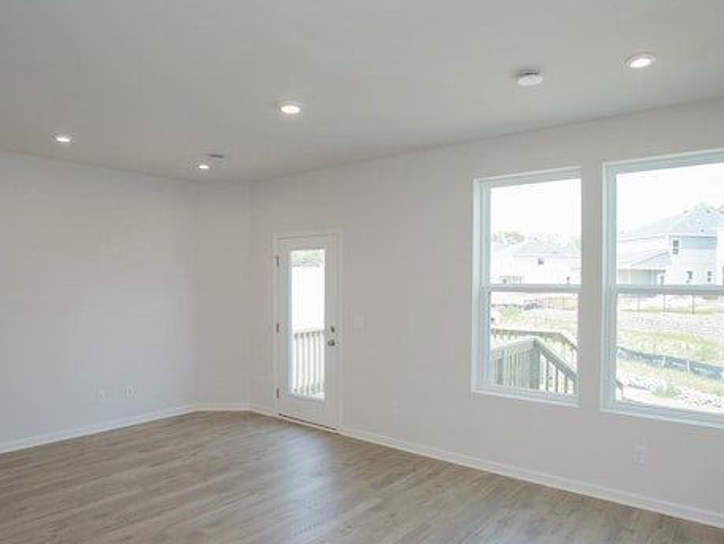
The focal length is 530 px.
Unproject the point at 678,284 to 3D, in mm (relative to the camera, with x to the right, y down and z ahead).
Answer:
(2134, 86, 3486)

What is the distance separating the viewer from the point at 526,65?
2814 millimetres

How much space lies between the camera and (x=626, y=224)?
3712mm

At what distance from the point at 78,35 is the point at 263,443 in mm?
3697

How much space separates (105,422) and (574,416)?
4.54 m

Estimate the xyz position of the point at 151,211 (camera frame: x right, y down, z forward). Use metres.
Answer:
(-2.30, -0.66, 5.88)

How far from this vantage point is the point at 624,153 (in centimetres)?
362

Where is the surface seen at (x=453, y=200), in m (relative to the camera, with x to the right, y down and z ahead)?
(0.79, -0.61, 4.51)

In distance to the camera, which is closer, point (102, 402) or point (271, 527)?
point (271, 527)

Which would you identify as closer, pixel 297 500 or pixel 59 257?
pixel 297 500

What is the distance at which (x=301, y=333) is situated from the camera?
5835 mm

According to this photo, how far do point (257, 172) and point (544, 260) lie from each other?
3158 millimetres

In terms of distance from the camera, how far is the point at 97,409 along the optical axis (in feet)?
17.9

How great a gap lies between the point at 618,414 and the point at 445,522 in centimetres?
142

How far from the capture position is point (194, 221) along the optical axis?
20.5ft

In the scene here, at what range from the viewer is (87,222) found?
5.39 m

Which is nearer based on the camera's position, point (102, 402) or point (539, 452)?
point (539, 452)

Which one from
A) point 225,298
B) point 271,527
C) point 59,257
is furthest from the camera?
point 225,298

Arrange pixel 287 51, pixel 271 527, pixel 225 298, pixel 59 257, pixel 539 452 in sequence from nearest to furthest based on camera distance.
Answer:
pixel 287 51 < pixel 271 527 < pixel 539 452 < pixel 59 257 < pixel 225 298

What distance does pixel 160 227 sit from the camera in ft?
19.5

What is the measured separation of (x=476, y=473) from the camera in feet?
13.8

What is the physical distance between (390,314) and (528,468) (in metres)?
1.77

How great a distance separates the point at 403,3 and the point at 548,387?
3.05m
